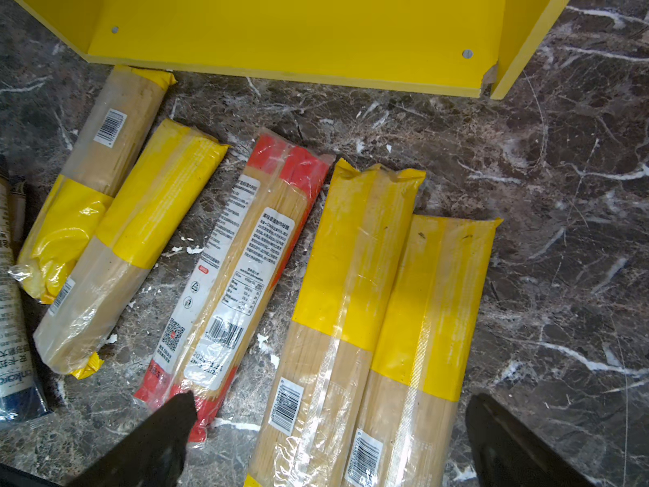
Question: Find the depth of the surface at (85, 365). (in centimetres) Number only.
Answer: 27.4

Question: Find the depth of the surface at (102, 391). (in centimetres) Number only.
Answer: 28.9

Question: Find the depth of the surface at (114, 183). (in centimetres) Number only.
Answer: 30.6

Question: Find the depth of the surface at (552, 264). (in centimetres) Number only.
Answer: 24.6

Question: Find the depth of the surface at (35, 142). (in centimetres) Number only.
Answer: 36.0

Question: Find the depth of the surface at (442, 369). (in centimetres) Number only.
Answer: 21.7

